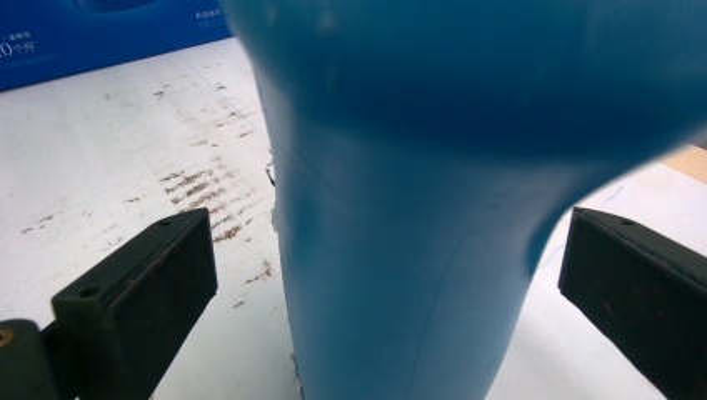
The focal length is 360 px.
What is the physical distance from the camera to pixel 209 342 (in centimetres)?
15.4

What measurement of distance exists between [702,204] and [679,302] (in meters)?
0.228

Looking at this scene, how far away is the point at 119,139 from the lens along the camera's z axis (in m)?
0.258

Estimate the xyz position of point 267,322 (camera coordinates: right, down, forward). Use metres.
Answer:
(-0.038, 0.055, 0.161)

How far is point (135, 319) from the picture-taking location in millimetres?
61

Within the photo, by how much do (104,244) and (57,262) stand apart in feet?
0.070

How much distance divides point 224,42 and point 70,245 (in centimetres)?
27.8

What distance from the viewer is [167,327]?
71mm

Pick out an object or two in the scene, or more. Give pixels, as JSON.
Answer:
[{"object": "bottle", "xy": [417, 250]}]

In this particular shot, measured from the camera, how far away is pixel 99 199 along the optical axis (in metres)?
0.215

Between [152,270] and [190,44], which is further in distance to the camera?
[190,44]

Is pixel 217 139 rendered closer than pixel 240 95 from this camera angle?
Yes

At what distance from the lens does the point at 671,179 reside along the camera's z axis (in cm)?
24.1

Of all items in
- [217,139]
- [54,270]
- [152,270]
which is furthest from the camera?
[217,139]

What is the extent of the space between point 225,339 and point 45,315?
0.083 meters

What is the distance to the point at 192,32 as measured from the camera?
36.9cm

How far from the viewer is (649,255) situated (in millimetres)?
69

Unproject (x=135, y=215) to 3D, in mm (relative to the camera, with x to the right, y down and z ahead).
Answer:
(-124, 9, 206)
